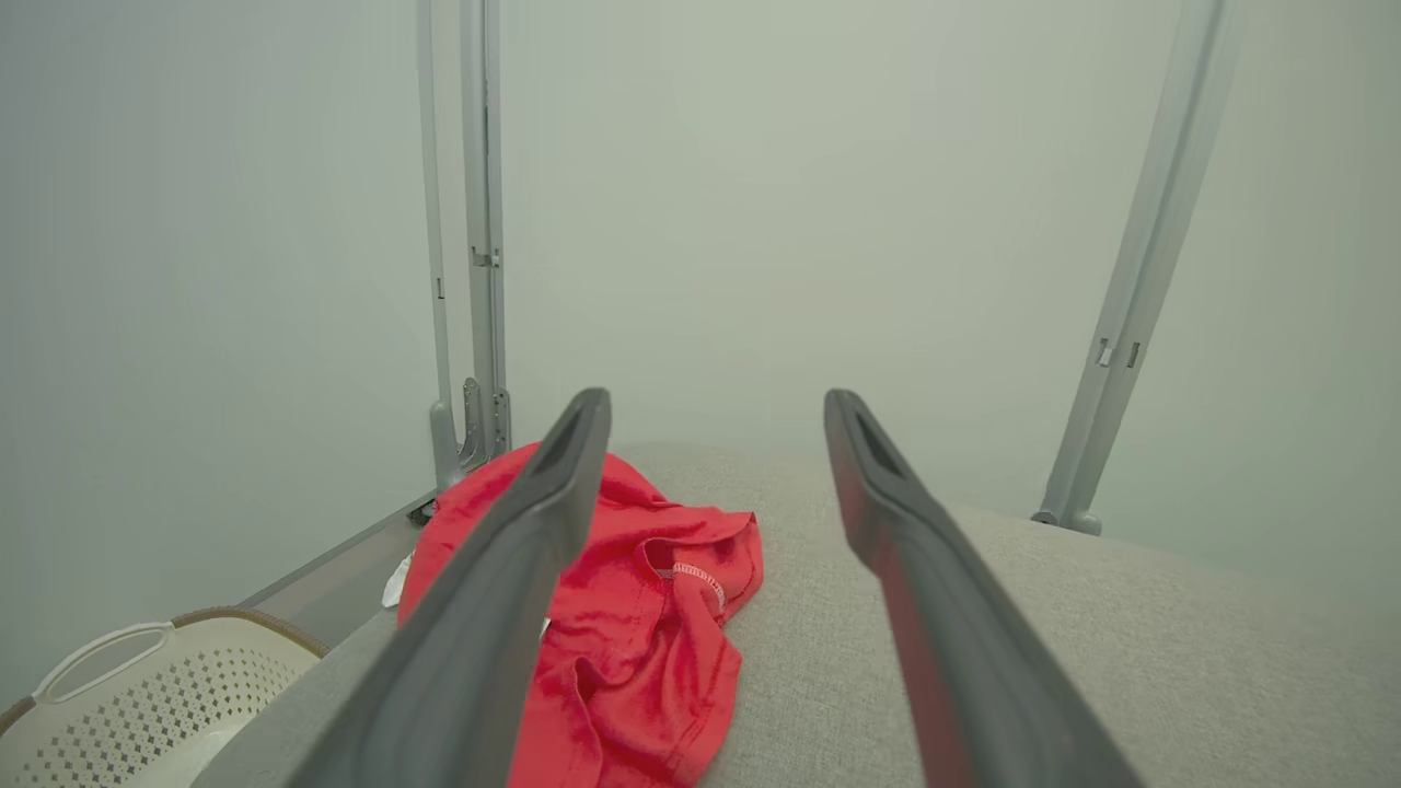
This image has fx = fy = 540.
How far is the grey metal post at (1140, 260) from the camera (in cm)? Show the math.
Physical size ≈ 7.1 cm
Edge pixels: (1119, 254), (1173, 270)
Size in pixels = sqrt((1173 - 1119)^2 + (270 - 254)^2) = 56 px
Depth = focal length * physical size / size in pixels = 540 * 7.1 / 56 = 68.5 cm
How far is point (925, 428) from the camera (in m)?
0.811
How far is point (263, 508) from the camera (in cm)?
66.8
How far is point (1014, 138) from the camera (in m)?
0.678
